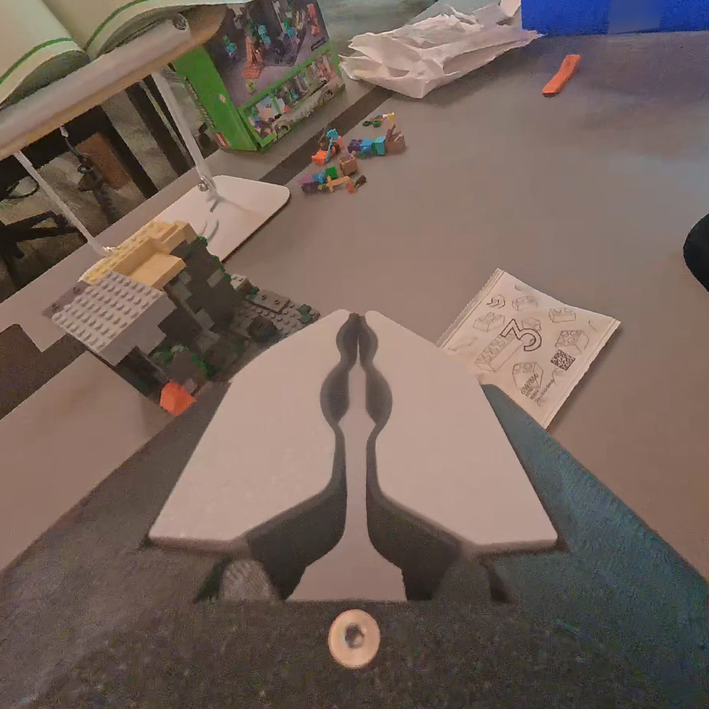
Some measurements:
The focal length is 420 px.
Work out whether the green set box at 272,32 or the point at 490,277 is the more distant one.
the green set box at 272,32
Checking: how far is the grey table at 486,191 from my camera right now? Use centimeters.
38.3 cm
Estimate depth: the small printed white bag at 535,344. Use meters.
0.269 m
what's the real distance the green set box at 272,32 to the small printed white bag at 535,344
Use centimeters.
52.0 cm
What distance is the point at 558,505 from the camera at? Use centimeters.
6.9 cm
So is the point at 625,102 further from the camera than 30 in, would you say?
no
